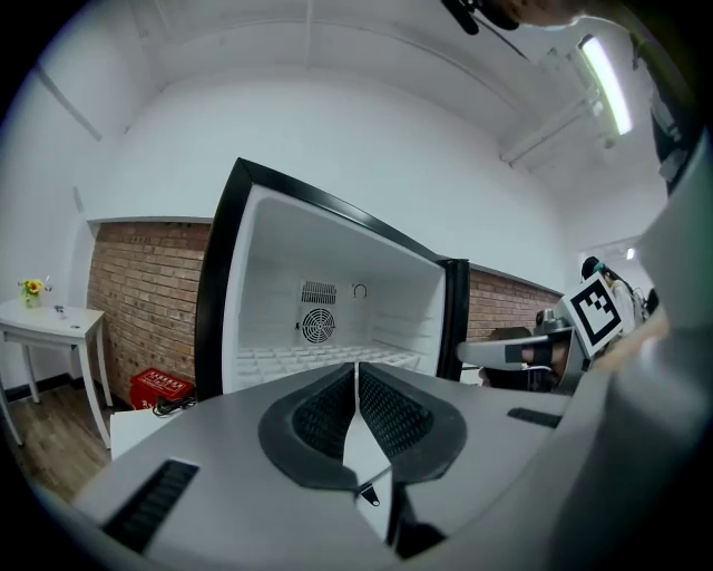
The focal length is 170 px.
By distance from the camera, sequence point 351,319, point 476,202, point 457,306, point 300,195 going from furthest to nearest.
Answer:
point 476,202 > point 351,319 > point 457,306 > point 300,195

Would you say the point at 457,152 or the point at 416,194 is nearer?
the point at 416,194

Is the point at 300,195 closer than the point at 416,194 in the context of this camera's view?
Yes

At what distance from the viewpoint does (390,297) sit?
0.443 m

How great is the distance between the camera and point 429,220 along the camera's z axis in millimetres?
909

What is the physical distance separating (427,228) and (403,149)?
1.875ft

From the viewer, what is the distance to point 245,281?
284 mm

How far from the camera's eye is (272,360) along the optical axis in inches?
9.28

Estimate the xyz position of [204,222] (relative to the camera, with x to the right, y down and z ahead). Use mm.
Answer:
(-814, -325, 691)

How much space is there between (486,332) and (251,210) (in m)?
1.567

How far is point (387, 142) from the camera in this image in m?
0.898

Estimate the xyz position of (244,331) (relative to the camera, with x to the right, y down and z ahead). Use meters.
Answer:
(-0.211, 0.092, 0.277)

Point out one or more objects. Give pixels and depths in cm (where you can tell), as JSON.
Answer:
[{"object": "round fan grille", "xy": [320, 325], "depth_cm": 37.1}, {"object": "white wire shelf", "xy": [279, 357]}]

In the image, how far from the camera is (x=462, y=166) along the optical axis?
103.3 centimetres

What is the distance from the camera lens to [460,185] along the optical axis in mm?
1001

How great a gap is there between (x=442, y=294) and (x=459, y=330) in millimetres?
85

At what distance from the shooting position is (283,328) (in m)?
0.325

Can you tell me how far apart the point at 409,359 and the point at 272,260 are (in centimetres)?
34.0
